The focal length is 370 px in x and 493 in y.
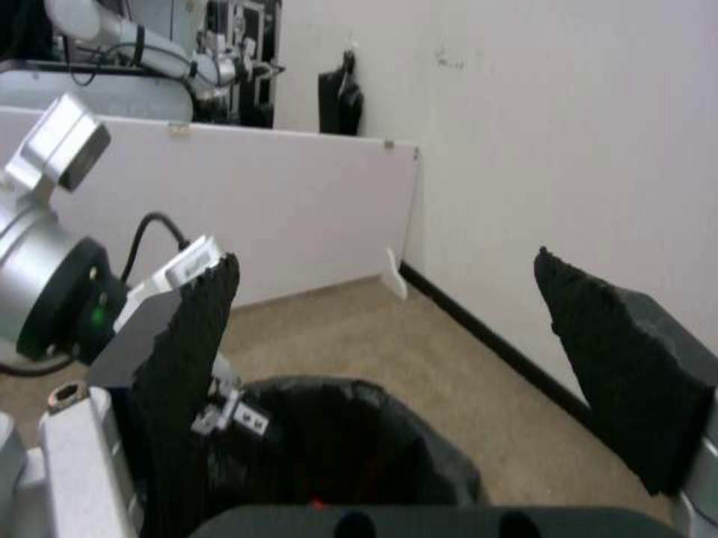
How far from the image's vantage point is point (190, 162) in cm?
86.9

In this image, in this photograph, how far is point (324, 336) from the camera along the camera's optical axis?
1108 mm

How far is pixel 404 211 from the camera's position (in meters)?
1.431

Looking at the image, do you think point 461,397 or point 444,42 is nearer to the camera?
point 461,397

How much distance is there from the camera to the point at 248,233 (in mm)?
1028

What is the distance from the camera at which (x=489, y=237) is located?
3.985 ft

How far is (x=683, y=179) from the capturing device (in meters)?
0.837

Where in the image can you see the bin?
(352,440)

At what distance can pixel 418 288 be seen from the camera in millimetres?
1453

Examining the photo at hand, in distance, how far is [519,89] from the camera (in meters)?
1.105

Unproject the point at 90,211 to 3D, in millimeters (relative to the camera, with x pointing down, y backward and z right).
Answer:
(-95, -772, -578)

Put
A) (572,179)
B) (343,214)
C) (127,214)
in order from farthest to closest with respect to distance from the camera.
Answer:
(343,214)
(572,179)
(127,214)

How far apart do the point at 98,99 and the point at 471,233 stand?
1.202 meters

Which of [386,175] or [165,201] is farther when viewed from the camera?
[386,175]

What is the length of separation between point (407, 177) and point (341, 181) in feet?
1.034

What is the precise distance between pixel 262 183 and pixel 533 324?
2.852ft

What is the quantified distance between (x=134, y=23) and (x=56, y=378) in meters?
0.734

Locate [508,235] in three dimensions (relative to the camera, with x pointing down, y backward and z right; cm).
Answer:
(-8.5, -116.4, 47.3)
